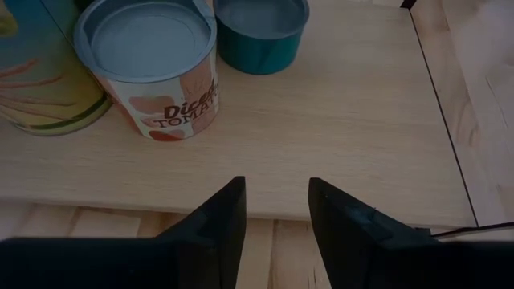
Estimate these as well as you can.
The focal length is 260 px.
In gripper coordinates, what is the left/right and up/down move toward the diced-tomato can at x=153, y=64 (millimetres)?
left 61 millimetres and up 50 millimetres
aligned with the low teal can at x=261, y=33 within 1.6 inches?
no
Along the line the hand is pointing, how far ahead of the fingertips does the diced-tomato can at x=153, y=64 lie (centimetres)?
3.4 centimetres
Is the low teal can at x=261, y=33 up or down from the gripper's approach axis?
up
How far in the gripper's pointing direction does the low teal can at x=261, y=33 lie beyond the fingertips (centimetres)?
9.4 centimetres
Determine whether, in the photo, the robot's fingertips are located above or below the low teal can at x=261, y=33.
below
